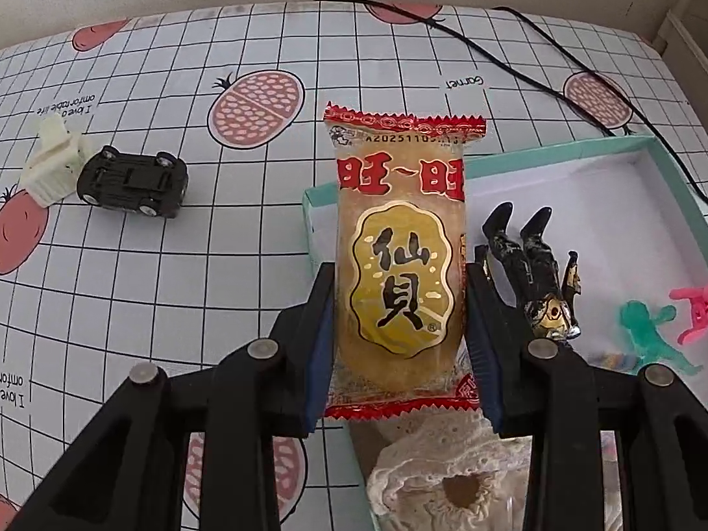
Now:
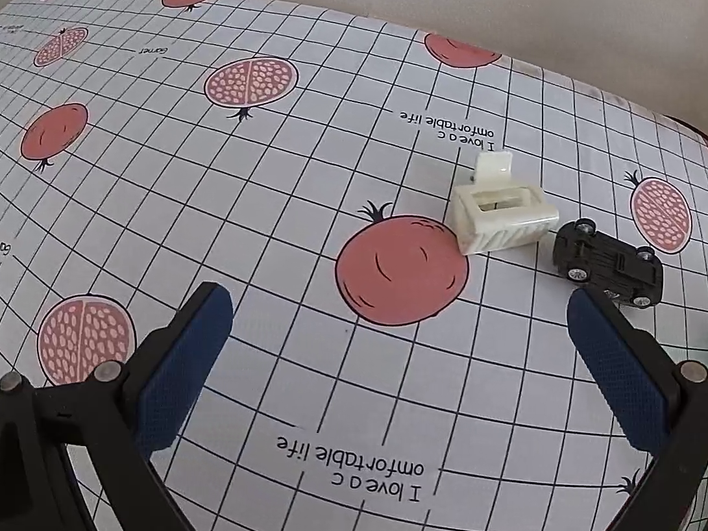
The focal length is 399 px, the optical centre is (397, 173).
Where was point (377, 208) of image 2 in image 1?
[9, 191]
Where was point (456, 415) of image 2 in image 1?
[35, 336]
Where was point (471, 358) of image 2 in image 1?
[42, 289]
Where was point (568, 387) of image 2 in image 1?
[107, 307]
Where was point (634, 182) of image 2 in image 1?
[225, 85]
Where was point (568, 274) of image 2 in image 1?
[87, 201]
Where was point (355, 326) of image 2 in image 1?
out of view
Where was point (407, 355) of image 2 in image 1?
[12, 293]
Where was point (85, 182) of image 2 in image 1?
out of view
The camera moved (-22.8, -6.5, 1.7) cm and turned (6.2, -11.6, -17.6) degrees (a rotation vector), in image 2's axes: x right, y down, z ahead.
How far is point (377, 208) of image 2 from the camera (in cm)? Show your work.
Match in image 1: (9, 191)
Lens distortion: too large to triangulate
Estimated depth ≈ 22.8 cm
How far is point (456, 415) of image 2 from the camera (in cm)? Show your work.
Match in image 1: (35, 336)
Lens distortion: too large to triangulate
Estimated depth ≈ 16.1 cm
